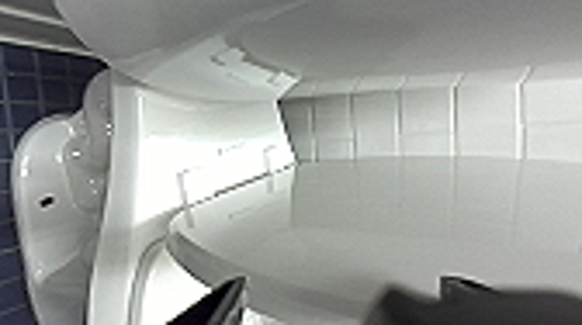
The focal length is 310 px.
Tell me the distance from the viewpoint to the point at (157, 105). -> approximately 12.3 inches
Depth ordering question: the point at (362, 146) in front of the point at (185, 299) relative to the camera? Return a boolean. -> false
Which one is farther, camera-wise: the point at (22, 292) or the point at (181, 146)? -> the point at (22, 292)
